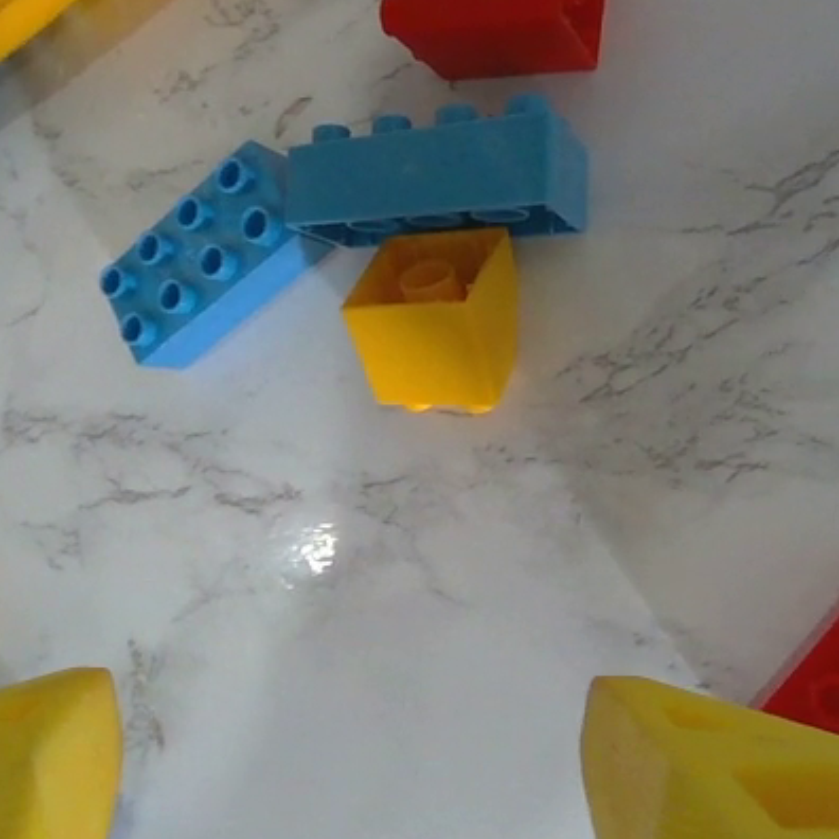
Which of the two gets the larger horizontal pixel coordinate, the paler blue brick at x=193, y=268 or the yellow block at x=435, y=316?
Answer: the yellow block
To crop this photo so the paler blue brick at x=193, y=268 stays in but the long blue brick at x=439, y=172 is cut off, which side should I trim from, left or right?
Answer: right
